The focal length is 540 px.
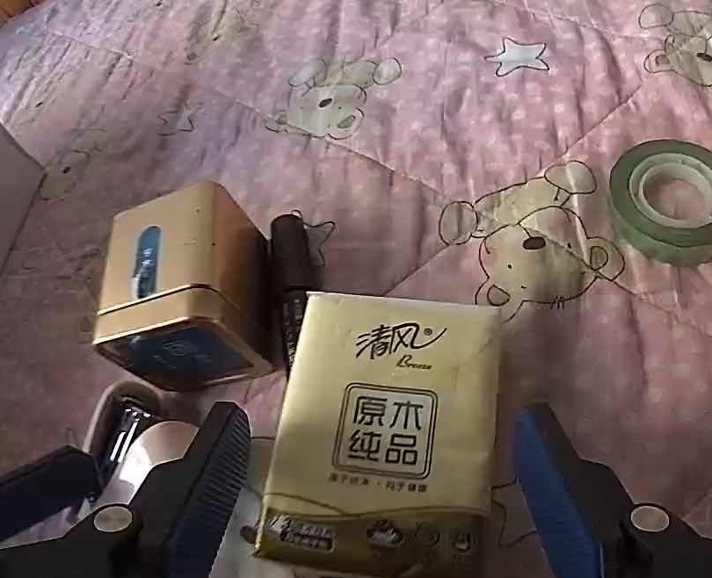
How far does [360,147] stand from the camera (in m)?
0.220

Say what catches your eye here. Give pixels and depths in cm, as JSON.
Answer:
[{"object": "gold tissue packet", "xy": [389, 431], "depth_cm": 12.5}, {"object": "green tape roll", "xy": [675, 198], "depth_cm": 15.9}]

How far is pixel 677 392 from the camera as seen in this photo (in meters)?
0.134

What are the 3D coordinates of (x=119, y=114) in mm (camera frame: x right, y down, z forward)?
(-150, -108, 305)

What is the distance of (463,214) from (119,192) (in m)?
0.181

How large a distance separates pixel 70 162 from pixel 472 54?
9.67 inches

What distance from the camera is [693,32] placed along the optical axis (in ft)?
0.637

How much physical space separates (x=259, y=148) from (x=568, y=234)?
14.4 cm

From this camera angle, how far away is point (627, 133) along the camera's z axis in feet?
0.594

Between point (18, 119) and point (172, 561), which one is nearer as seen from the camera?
point (172, 561)

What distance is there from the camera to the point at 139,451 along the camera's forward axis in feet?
0.508

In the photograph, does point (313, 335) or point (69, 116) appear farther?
point (69, 116)

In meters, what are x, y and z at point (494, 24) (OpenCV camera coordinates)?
(0.067, -0.130, 0.237)

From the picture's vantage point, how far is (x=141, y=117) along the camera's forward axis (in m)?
0.293

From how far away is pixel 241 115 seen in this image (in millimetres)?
258

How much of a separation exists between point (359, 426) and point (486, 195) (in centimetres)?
10.2

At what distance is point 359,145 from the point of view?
0.726ft

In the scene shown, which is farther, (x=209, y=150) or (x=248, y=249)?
(x=209, y=150)
